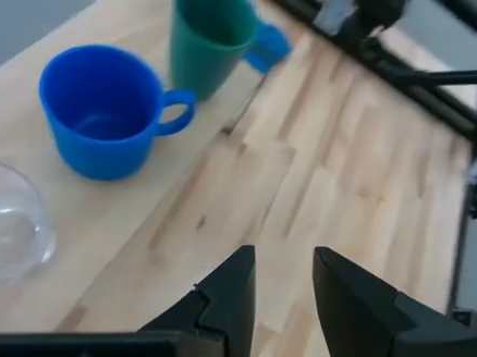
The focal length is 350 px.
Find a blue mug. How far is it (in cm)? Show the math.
Location: (104, 109)
Endpoints: (71, 167), (139, 59)
Apparent span = √((139 − 71)² + (167 − 59)²) = 128 px
True span ≈ 10.8 cm
Distance = focal length × true span / apparent span = 350 × 10.8 / 128 = 29.5 cm
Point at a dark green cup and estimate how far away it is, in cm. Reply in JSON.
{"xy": [212, 49], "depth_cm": 32.7}
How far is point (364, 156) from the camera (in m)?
0.69
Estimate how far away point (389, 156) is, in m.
0.71
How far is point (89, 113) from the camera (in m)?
0.33
